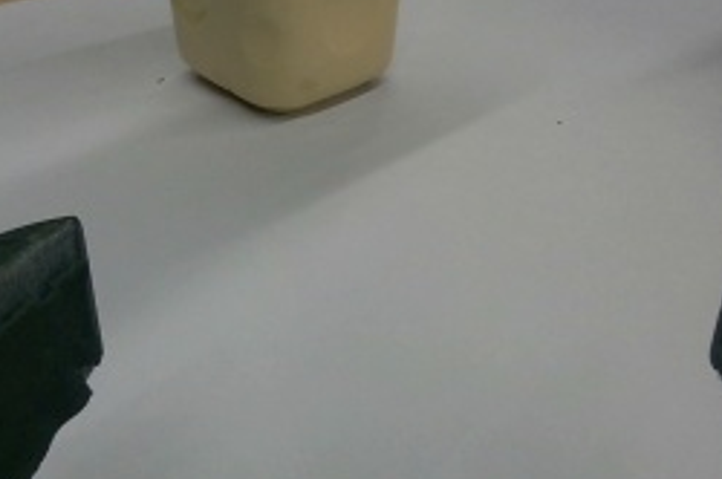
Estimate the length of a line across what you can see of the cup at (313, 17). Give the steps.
Actual size: about 9.7 cm
Edges: (174, 17), (397, 17)
Size in the image = 397 - 174 = 223 px
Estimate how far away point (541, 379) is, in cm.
17.0
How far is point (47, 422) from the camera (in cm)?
7.5
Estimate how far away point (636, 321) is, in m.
0.189
